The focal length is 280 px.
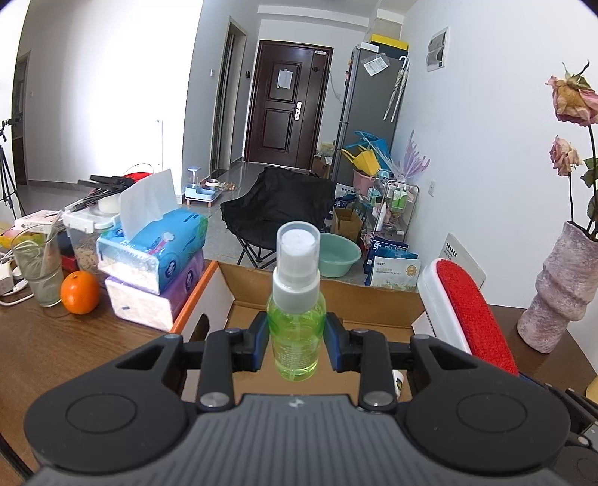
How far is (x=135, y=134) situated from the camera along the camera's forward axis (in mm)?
2252

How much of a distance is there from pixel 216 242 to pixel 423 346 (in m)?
2.096

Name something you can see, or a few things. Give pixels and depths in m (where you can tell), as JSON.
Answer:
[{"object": "green spray bottle", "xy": [296, 329], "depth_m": 0.124}, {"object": "lint brush", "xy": [467, 314], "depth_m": 0.157}, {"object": "lidded container", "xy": [84, 232], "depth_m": 0.303}, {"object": "glass", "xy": [37, 269]}, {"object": "open cardboard box", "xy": [374, 303], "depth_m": 0.383}, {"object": "brown table", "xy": [56, 348]}]

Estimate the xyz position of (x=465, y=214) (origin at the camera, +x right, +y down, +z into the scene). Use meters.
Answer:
(0.827, -0.175, 1.194)

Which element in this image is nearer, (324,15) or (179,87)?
(179,87)

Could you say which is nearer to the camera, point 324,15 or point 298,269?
point 298,269

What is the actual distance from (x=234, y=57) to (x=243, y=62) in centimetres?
17.6

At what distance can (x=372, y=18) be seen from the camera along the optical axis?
8.831 feet

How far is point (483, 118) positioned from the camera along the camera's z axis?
3.426 ft

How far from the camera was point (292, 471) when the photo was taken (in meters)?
0.038

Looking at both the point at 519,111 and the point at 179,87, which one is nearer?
the point at 519,111

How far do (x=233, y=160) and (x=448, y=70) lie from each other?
333.4 centimetres

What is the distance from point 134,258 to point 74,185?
342.9 cm

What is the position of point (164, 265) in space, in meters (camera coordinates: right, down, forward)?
(-0.150, 0.018, 0.288)

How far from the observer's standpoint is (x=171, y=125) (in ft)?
7.273

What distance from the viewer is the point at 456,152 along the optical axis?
1323 millimetres

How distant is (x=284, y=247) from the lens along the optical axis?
0.102 metres

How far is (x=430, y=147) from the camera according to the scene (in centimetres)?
168.5
